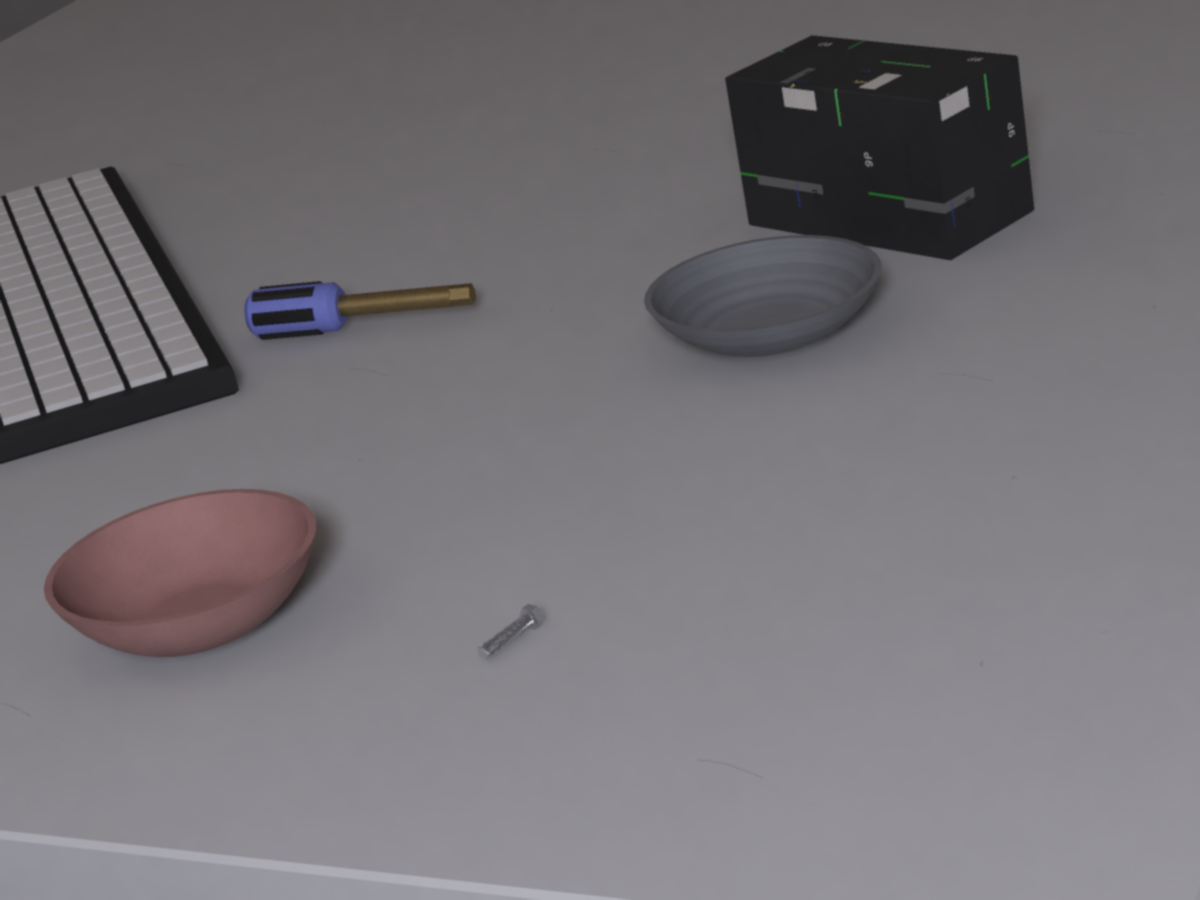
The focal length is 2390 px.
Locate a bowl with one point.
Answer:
(184, 571)

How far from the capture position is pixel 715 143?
1.257 m

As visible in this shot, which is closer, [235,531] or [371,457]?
[235,531]

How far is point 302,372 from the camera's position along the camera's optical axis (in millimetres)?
1074

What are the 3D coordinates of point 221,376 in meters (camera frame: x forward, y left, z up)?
(1.058, 0.167, 0.032)

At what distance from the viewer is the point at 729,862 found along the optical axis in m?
0.683

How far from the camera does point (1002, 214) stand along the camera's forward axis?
1.073 metres

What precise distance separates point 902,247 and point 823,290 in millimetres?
59

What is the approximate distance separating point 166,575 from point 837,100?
374mm

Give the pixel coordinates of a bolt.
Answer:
(513, 630)

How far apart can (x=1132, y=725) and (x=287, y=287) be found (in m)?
0.525

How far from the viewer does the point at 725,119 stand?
1290 millimetres

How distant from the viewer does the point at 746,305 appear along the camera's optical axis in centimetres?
104.0

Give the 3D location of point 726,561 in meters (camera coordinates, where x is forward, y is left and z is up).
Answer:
(0.844, -0.045, -0.039)

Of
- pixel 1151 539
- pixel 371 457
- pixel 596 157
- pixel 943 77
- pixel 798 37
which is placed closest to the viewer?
pixel 1151 539

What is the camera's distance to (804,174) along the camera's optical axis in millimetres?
1096

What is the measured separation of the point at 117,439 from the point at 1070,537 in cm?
43.6

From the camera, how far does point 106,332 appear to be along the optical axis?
1.119 meters

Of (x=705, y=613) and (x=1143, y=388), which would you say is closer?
(x=705, y=613)
